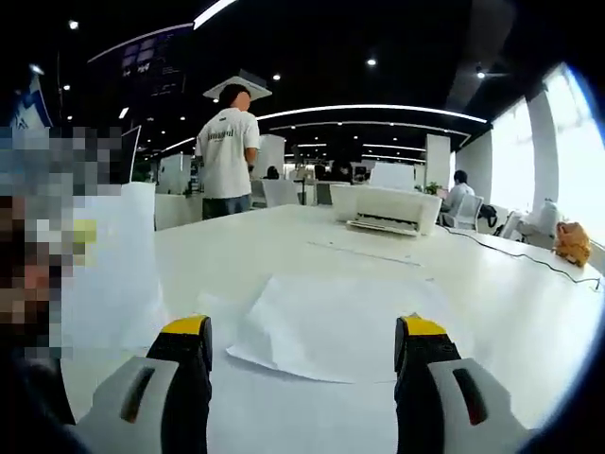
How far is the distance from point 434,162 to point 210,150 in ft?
18.26

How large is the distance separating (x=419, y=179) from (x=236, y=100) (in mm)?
5557

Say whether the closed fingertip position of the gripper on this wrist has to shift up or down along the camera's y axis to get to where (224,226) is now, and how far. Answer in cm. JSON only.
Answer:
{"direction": "up", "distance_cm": 6.6}

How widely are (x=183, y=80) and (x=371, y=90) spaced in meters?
3.58

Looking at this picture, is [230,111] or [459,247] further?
[230,111]

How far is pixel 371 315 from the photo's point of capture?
0.753 ft

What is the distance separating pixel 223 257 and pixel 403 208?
0.61 metres

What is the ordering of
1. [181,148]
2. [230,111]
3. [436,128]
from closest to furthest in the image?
[230,111] < [436,128] < [181,148]

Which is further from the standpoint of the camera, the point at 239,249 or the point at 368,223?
the point at 368,223

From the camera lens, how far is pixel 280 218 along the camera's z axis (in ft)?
2.63

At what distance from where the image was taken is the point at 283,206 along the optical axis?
1129mm

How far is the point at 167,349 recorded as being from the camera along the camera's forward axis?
62 millimetres

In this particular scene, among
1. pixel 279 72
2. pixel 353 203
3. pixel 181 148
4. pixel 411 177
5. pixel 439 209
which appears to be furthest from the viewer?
pixel 181 148

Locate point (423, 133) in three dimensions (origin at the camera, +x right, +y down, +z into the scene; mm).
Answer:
(3518, -2807, 4568)

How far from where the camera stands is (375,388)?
0.403 feet

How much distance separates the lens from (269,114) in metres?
4.24

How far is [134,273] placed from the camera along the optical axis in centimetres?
18.9

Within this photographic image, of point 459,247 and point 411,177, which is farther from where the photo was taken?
point 411,177

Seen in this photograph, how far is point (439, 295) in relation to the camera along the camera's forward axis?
0.26 m

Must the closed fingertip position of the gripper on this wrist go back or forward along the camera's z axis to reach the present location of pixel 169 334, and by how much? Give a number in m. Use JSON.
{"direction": "back", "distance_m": 0.055}

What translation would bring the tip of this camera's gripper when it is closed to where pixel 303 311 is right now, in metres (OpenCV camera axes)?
(-0.010, 0.050, 0.112)

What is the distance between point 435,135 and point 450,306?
19.756ft

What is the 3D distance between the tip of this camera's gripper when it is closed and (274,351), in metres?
0.09

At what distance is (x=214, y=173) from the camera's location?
1.18m

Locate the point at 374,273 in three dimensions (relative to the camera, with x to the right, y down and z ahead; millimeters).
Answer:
(134, 82, 347)

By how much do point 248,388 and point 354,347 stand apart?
113 mm

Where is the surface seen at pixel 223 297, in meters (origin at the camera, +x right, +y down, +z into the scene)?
(-0.113, 0.096, 0.256)
